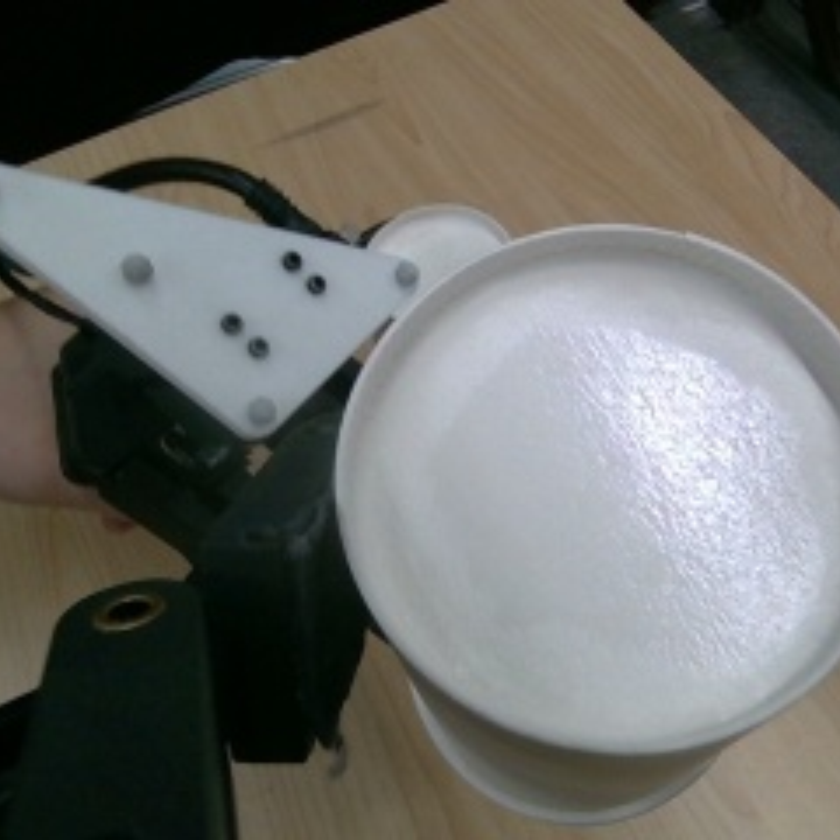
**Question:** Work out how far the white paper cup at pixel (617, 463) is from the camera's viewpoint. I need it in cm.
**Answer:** Close to 8.0 cm.

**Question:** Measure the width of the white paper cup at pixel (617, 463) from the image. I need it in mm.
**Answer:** I'd say 55 mm.

